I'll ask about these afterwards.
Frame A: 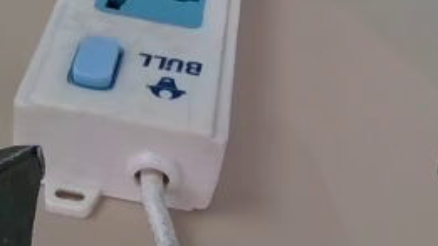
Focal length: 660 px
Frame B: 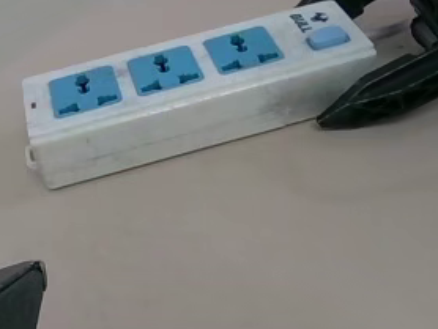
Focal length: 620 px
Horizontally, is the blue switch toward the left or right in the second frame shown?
right
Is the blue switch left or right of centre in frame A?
left
